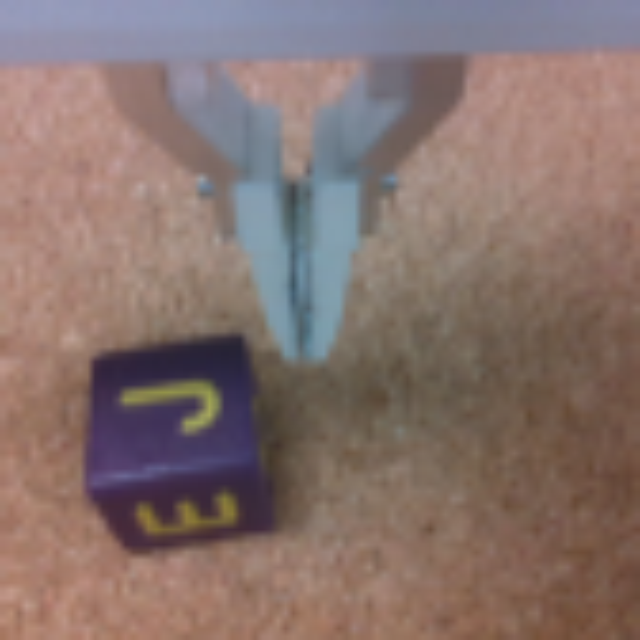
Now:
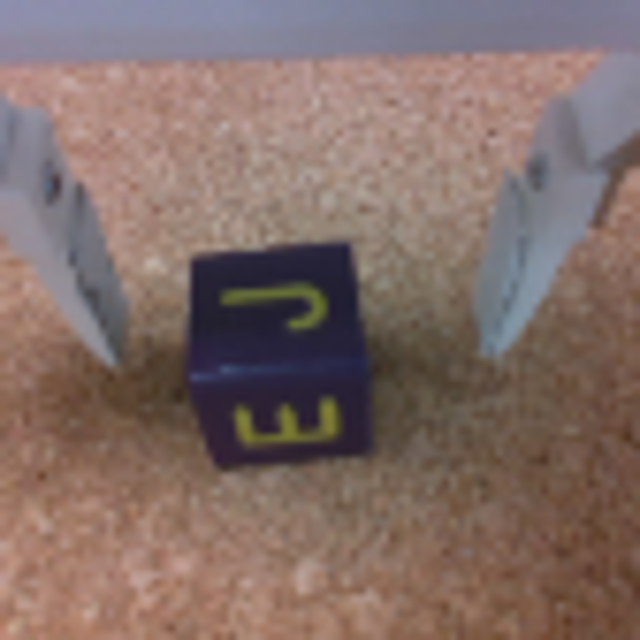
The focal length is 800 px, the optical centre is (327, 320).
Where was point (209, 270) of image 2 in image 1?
[108, 370]
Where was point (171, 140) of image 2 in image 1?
[88, 205]
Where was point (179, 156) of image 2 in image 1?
[96, 221]
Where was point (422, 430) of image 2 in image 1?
[322, 502]
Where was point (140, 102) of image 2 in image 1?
[59, 164]
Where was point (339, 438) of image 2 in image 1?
[238, 523]
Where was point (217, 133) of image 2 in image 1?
[134, 195]
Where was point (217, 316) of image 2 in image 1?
[115, 420]
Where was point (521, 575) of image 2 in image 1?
out of view
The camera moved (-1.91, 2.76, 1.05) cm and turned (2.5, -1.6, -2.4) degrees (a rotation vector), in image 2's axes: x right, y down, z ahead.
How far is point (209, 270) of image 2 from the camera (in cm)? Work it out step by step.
Same point in image 1: (108, 370)
Lens distortion: small
Corrected for the turn = (108, 370) rotated by (-2.5, 1.6, 2.4) degrees = (129, 396)
Disparity in y = 396 − 270 = 126 px
Pixels from centre = 396 − 320 = 76 px
Depth = (focal length × move down − pixels from centre × move ahead) / disparity = (800 × 2.76 − 76 × 1.05) / 126 = (2208 − 79.8) / 126 = 2128.2 / 126 = 16.9 cm
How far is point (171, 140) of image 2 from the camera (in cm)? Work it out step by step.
Same point in image 1: (88, 205)
Lens distortion: small
Corrected for the turn = (88, 205) rotated by (-2.5, 1.6, 2.4) degrees = (118, 232)
Disparity in y = 232 − 140 = 92 px
Pixels from centre = 232 − 320 = -88 px
Depth = (focal length × move down − pixels from centre × move ahead) / disparity = (800 × 2.76 − (-88) × 1.05) / 92 = (2208 − (-92.4)) / 92 = 2300.4 / 92 = 25.0 cm
